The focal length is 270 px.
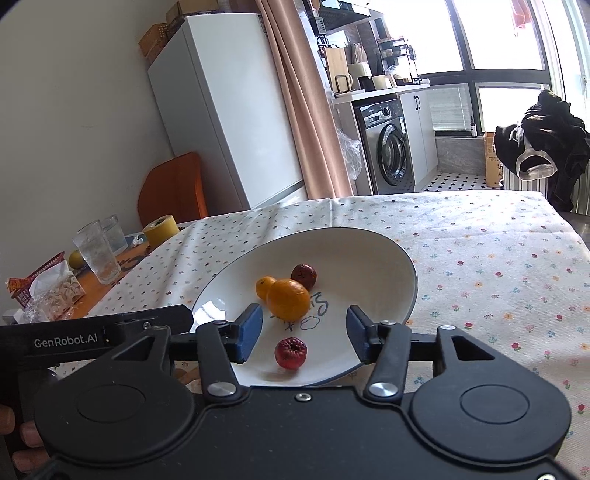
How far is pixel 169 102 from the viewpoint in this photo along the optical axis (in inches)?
42.79

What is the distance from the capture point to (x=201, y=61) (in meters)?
0.811

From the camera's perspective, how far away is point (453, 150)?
89.56 inches

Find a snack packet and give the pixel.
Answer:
[44, 292]

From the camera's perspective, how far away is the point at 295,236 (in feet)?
1.066

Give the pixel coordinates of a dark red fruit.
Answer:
(303,276)

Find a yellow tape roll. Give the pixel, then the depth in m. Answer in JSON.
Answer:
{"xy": [160, 229], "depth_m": 0.546}

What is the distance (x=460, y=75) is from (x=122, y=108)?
2.657 m

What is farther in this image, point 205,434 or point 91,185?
point 91,185

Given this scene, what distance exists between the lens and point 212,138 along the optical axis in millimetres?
1003

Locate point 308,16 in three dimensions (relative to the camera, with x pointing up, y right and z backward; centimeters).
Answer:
(134.8, 3.0, -122.1)

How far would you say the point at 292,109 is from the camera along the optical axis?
1.125 meters

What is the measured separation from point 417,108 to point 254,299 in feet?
7.730

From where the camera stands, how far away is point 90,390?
4.4 cm

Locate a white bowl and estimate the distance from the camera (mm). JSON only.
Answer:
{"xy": [384, 255], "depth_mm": 257}

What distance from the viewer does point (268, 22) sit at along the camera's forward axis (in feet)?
3.086

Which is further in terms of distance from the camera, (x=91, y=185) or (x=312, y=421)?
(x=91, y=185)

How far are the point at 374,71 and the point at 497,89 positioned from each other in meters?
1.239

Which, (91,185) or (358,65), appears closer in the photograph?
(91,185)

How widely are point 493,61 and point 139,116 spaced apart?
2736 millimetres

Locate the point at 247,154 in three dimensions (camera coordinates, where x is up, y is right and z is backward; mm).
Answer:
(351, -222, -1037)
